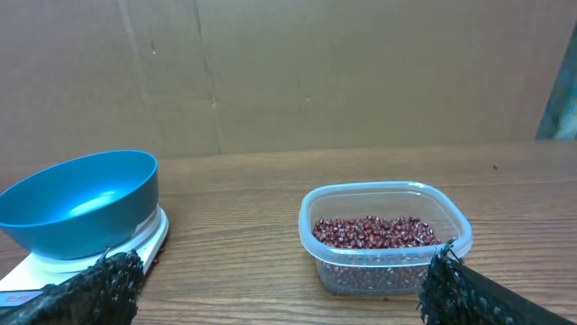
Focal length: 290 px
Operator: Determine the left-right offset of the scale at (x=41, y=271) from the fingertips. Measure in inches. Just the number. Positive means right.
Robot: -10.8
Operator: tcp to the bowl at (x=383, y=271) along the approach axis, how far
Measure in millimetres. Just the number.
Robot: 124
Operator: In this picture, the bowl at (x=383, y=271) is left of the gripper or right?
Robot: right
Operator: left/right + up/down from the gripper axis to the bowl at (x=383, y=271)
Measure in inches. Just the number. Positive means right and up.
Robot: (3.4, -4.9)
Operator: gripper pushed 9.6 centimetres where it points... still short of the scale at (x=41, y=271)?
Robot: Yes
